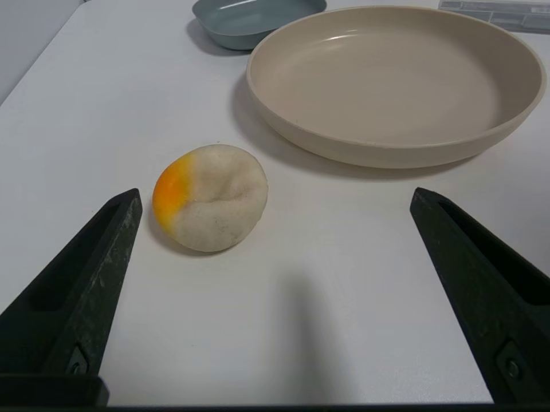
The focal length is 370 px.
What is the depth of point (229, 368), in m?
0.175
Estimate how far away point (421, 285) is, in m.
0.193
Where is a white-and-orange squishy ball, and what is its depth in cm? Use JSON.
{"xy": [211, 197], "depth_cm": 21.7}
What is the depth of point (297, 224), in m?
0.228
